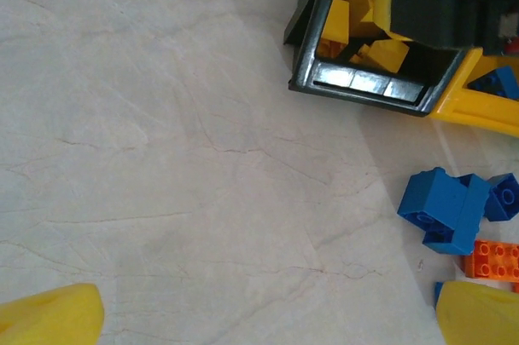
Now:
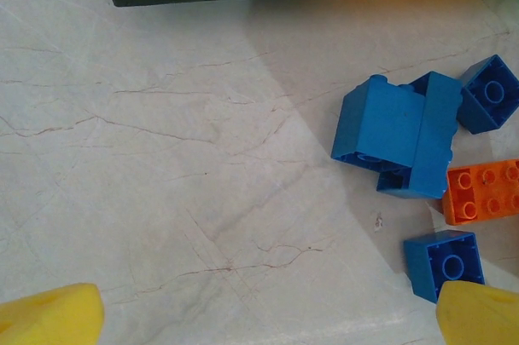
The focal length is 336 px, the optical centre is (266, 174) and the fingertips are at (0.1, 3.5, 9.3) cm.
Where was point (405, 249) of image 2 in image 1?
[435, 289]
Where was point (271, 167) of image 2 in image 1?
[359, 210]
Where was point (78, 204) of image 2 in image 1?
[239, 202]
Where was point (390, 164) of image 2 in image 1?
[439, 226]
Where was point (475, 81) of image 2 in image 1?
[497, 186]
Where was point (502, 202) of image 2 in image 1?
[506, 270]
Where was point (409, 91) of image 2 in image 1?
[458, 182]
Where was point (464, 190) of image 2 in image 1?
[483, 255]
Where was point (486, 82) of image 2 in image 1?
[503, 188]
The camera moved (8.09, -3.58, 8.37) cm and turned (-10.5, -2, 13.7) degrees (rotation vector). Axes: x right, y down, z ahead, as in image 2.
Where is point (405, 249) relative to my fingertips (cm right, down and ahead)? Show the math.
In image 1: (435, 289)
Lens distortion: small
Without the rotation = (435, 289) rotated by (10.5, 2, -13.7) degrees = (459, 182)
Shift in y = 182 - 249 = -67 px
Pixels from centre = 182 - 174 = 8 px
Depth = (focal length * move down - pixels from centre * move ahead) / shift = (336 * (-3.58) - 8 * 8.37) / (-67) = (-1202.88 - 66.96) / (-67) = -1269.84 / (-67) = 19.0 cm
Right of the camera = (x - centre x) * depth / focal length = (405 - 266) * 19.0 / 336 = 7.9 cm
Down from the camera = (y - centre y) * depth / focal length = (249 - 174) * 19.0 / 336 = 4.2 cm
Offset = (right, down, depth) - fingertips = (7.9, 4.2, 19.0) - (0.1, 3.5, 9.3) = (7.8, 0.7, 9.7) cm
Would the fingertips close on that exact spot? no
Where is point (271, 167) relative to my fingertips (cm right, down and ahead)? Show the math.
In image 1: (359, 210)
Lens distortion: small
Without the rotation = (359, 210) rotated by (10.5, 2, -13.7) degrees = (371, 124)
Shift in x = 371 - 271 = 100 px
Pixels from centre = 371 - 266 = 105 px
Depth = (focal length * move right - pixels from centre * move ahead) / shift = (336 * 8.09 - 105 * 8.37) / 100 = (2718.24 - 878.85) / 100 = 1839.39 / 100 = 18.4 cm
Right of the camera = (x - centre x) * depth / focal length = (271 - 266) * 18.4 / 336 = 0.3 cm
Down from the camera = (y - centre y) * depth / focal length = (167 - 174) * 18.4 / 336 = -0.4 cm
Offset = (right, down, depth) - fingertips = (0.3, -0.4, 18.4) - (0.1, 3.5, 9.3) = (0.2, -3.9, 9.1) cm
Would the fingertips close on that exact spot? no
